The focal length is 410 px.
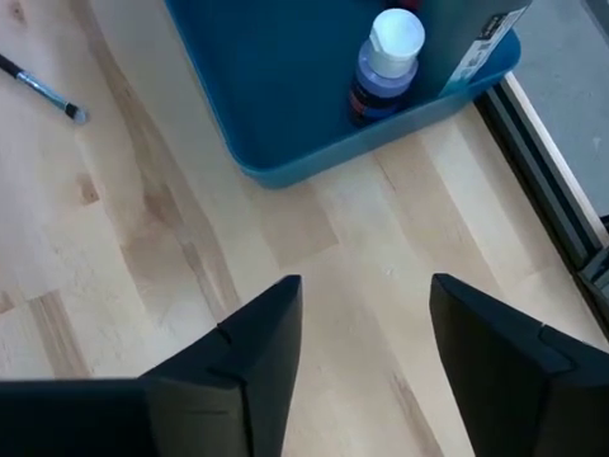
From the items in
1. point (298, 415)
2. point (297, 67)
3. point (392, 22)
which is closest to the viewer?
point (392, 22)

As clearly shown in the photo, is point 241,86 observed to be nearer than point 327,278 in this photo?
No

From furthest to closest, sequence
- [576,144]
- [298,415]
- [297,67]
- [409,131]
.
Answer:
1. [576,144]
2. [297,67]
3. [409,131]
4. [298,415]

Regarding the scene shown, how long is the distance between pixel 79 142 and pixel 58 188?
3.4 centimetres

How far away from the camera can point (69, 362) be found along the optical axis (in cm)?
26.5

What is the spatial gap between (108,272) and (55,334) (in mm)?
48

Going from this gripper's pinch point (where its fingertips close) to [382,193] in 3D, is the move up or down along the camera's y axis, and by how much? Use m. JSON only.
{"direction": "up", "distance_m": 0.042}

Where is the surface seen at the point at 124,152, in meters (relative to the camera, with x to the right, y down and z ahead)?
(-0.122, -0.052, 0.291)

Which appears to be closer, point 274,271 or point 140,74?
point 274,271

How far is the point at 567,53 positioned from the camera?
1.244 meters

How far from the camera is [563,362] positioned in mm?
58

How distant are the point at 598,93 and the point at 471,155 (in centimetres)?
128.2

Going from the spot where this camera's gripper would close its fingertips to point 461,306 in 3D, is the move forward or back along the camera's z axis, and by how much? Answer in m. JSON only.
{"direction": "back", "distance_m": 0.025}

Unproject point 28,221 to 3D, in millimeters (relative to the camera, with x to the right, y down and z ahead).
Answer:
(-179, -5, 281)

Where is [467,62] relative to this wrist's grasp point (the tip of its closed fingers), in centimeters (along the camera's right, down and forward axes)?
(7.1, -10.9, 11.1)

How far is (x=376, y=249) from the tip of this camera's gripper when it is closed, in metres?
0.176

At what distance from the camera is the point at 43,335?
0.879ft

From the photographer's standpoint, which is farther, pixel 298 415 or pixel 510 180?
pixel 510 180

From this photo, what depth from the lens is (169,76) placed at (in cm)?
30.2

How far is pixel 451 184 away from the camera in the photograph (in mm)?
290

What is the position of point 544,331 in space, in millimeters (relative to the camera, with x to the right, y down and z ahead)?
(42, 18, 68)

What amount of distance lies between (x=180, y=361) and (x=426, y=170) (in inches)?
10.16

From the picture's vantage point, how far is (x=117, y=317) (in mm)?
271

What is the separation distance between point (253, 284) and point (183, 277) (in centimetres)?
4.5

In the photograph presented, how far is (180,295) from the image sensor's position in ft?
0.899

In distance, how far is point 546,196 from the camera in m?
0.273

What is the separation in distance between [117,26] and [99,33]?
0.045 feet
